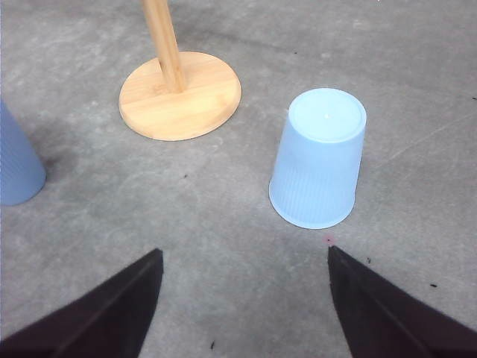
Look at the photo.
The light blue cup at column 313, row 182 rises 0.107m from the work surface.
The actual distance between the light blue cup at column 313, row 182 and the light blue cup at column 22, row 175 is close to 0.278m.
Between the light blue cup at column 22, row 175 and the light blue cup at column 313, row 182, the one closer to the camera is the light blue cup at column 313, row 182.
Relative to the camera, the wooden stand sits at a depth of 0.408m.
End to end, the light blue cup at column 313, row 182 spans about 0.125m.
